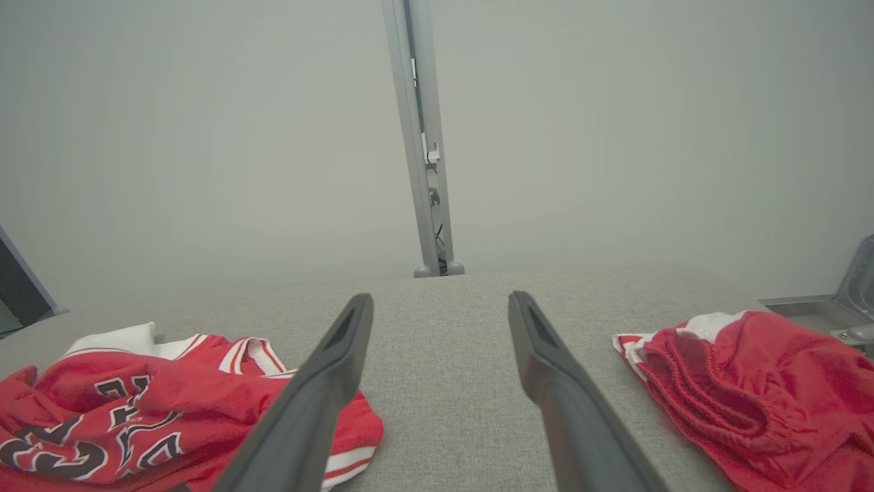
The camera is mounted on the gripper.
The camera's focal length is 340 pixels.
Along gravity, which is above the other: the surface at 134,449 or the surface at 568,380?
the surface at 568,380

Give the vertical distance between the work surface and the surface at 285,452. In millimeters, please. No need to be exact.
159 millimetres

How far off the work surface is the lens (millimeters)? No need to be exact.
210 millimetres

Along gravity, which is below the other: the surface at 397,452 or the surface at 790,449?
the surface at 397,452

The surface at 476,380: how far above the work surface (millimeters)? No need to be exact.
0 millimetres

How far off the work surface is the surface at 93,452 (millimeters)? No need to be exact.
21 millimetres

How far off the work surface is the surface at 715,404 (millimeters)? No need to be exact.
22 millimetres

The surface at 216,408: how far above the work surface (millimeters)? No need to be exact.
54 millimetres

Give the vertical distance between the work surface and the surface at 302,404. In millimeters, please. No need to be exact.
160 millimetres

